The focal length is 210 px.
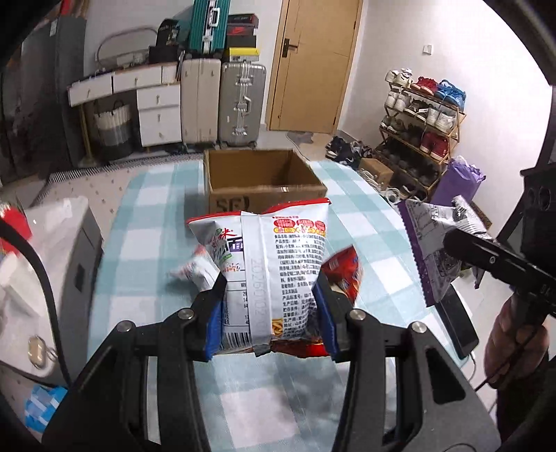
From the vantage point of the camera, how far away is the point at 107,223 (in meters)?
1.112

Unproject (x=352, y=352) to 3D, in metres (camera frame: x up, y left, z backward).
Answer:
(-0.047, -0.028, -0.060)

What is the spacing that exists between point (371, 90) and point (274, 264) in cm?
327.0

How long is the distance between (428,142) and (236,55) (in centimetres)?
203.9

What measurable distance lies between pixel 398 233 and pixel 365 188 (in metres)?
0.227

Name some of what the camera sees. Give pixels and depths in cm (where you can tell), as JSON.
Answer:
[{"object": "checked table", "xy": [146, 243], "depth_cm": 40.5}, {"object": "dark phone", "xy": [455, 327]}, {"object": "grey cabinet", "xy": [66, 243]}]

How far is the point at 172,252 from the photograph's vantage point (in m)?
0.400

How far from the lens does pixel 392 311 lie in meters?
0.335

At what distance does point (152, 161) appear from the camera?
70.05 inches

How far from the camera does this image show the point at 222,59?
5.503 feet

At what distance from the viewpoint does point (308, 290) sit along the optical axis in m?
0.098

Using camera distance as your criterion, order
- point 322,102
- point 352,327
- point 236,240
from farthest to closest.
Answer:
point 322,102 > point 236,240 > point 352,327

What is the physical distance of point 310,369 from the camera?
263 mm

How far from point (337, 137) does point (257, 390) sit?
3001 millimetres

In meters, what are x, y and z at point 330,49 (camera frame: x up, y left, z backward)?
(2.423, -0.851, -2.272)

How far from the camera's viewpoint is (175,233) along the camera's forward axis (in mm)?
442

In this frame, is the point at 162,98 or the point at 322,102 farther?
the point at 322,102

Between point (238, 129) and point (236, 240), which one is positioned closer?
point (236, 240)
